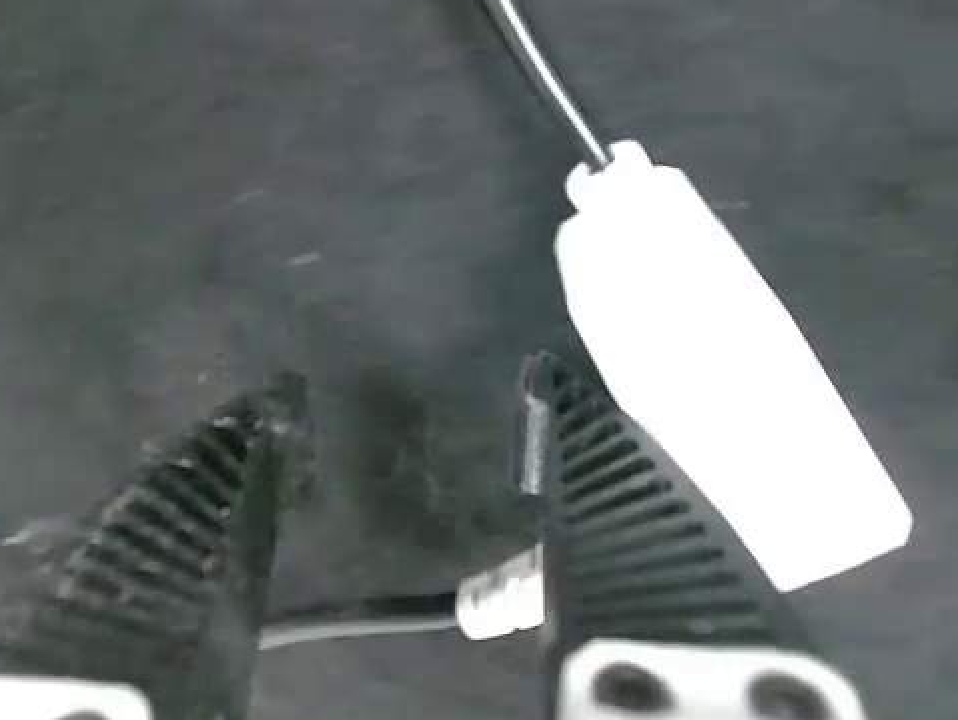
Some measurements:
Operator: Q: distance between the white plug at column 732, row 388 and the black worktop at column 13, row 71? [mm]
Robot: 106 mm.
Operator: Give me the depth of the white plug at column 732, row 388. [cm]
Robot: 11.4 cm.
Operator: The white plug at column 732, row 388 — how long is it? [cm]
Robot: 6.3 cm.
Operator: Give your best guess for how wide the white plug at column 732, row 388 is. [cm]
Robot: 2.3 cm.
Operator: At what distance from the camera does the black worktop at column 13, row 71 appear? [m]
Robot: 0.129 m.
